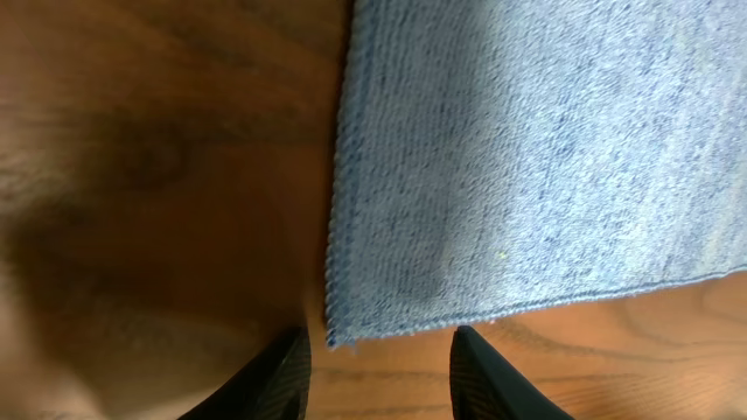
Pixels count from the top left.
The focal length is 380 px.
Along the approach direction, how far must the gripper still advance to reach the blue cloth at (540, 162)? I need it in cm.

about 4 cm

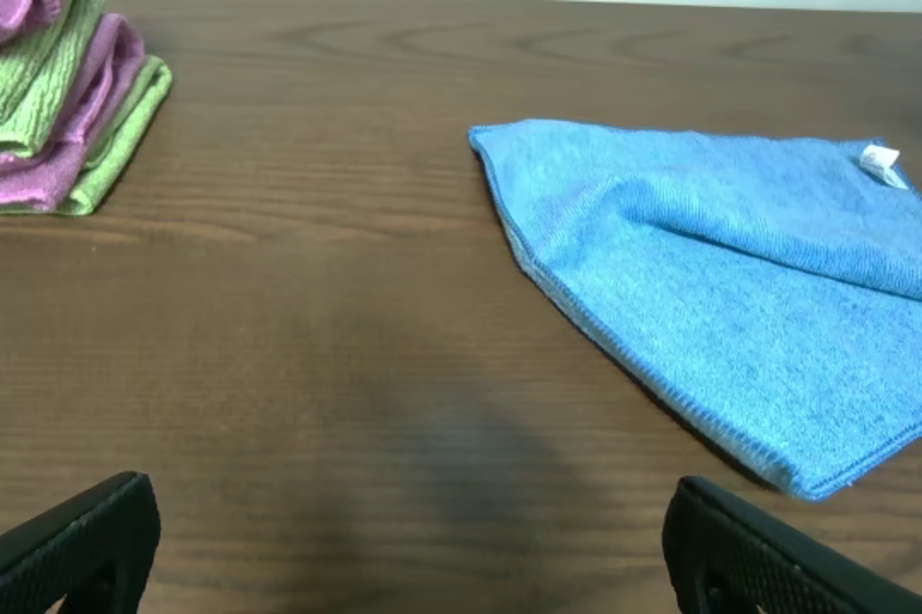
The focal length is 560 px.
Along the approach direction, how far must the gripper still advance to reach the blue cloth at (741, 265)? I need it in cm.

about 21 cm

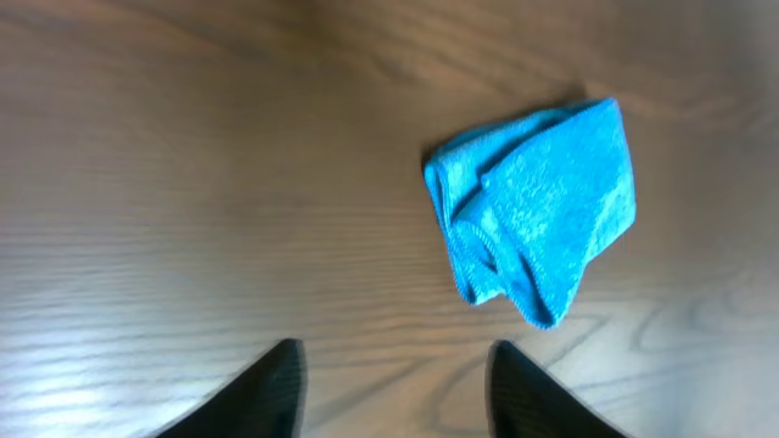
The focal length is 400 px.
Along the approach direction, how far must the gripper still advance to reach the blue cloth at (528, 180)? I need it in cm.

about 16 cm

